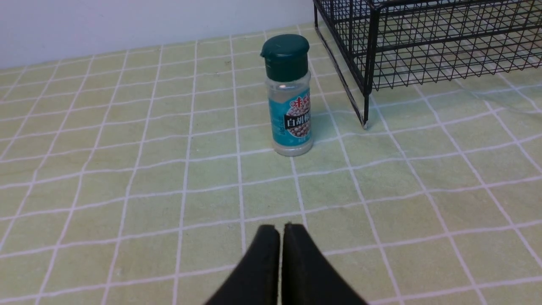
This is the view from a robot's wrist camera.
Operator: Is the spot at pixel 298,277 farther from the camera than the spot at pixel 2,156, or is it the other way around?
Robot: The spot at pixel 2,156 is the more distant one.
Operator: Distance from the spot at pixel 332,239 to the spot at pixel 150,73 in mm?
Robot: roughly 332mm
Operator: What's the camera depth reading for the spot at pixel 332,239 in mm?
Robot: 277mm or so.
Operator: What distance is there between the spot at pixel 2,156 and the spot at pixel 119,104 in mm?
Robot: approx 125mm
Operator: More than 800mm between the camera and the spot at pixel 346,130?
Robot: Nope.
